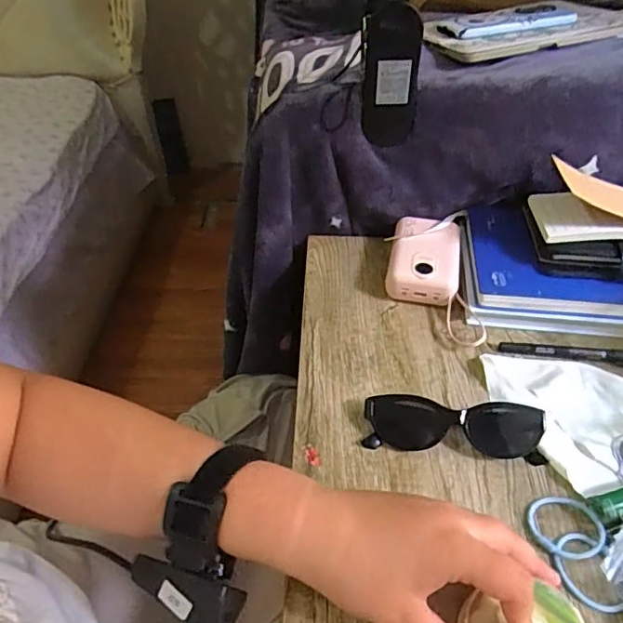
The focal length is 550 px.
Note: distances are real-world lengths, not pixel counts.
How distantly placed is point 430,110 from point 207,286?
1245 millimetres

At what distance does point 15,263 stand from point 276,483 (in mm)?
1017

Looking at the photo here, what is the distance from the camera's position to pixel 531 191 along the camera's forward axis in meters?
0.572

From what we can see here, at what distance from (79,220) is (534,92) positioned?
117.2 centimetres

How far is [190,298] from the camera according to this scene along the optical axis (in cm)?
164.1

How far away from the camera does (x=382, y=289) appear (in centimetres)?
56.2

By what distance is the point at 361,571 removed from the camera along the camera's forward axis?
30.1 cm

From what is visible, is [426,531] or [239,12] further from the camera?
[239,12]

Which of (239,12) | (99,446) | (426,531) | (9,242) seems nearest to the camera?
(426,531)

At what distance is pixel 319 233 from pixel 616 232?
29.8 cm

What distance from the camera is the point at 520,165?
0.556 metres

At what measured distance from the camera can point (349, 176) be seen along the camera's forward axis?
0.565 metres

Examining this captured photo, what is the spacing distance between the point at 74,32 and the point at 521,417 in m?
1.605

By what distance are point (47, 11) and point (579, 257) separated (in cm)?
159.8

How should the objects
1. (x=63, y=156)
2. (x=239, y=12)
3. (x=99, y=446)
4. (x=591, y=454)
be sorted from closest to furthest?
(x=99, y=446) < (x=591, y=454) < (x=63, y=156) < (x=239, y=12)

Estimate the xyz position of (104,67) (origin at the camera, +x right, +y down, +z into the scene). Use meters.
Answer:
(-0.598, -0.705, 1.582)

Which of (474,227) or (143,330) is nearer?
(474,227)

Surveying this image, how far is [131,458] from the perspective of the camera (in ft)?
1.128

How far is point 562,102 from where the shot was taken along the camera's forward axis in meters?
0.516

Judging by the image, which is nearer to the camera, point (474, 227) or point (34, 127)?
point (474, 227)

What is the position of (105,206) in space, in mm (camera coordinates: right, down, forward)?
(-557, -283, 1481)

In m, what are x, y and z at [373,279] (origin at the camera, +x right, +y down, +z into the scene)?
(0.065, -0.034, 0.573)

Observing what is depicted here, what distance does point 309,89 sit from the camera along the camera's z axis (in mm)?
524
